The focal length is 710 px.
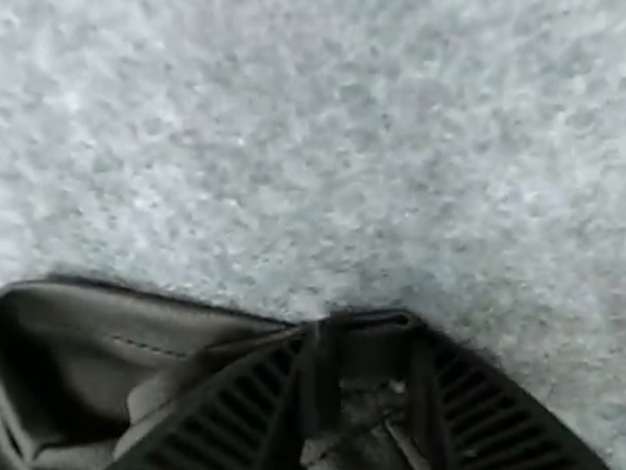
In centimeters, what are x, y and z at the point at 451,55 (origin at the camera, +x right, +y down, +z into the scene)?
(1.9, -2.4, 9.5)

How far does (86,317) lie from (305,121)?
56 mm

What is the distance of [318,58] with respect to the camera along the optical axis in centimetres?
10.0

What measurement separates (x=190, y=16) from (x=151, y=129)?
20mm

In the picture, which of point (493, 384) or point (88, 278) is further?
point (88, 278)

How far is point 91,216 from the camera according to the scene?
0.13 m

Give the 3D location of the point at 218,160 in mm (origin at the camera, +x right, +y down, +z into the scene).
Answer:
(-15, -12, 114)

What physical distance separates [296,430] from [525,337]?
1.65 inches

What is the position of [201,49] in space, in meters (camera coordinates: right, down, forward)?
(-0.016, -0.027, 0.104)

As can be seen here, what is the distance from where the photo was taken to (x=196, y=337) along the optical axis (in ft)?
0.43

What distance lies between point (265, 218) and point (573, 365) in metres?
0.06

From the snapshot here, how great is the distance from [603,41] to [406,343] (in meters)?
0.06

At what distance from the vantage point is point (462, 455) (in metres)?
0.09

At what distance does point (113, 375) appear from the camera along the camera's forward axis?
0.14 metres

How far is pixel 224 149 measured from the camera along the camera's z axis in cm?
11.3

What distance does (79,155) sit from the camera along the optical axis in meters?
0.12

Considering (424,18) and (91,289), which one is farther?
(91,289)

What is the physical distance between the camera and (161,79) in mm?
108

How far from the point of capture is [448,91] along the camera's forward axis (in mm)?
98

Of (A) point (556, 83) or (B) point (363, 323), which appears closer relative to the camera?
(A) point (556, 83)
